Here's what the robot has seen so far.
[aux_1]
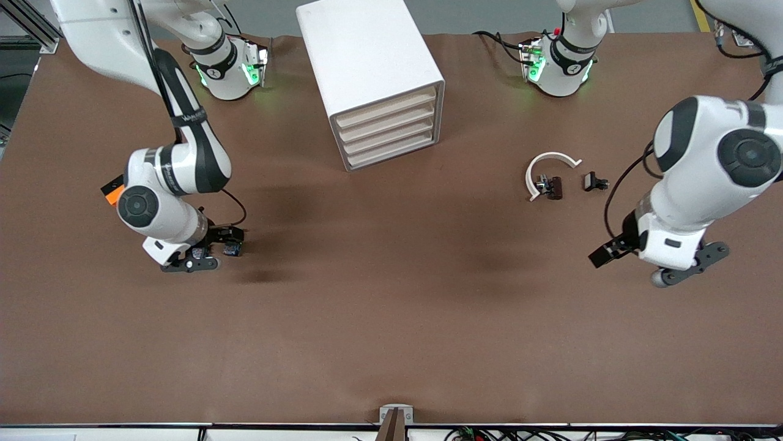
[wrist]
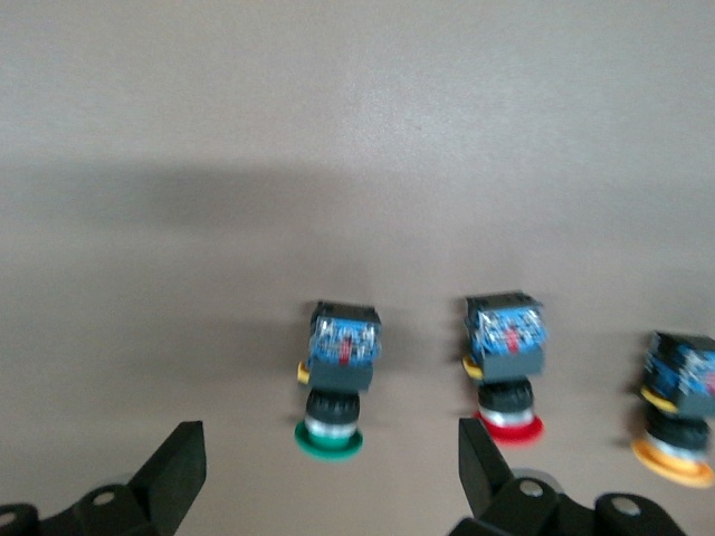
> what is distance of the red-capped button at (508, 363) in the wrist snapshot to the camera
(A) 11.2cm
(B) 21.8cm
B
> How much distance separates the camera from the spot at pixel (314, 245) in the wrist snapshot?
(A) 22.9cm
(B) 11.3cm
A
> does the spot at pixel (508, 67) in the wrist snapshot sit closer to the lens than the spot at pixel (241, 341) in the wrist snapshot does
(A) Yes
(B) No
A
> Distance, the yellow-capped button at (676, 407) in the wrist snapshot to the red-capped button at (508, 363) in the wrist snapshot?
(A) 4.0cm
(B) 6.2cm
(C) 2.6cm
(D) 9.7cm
D
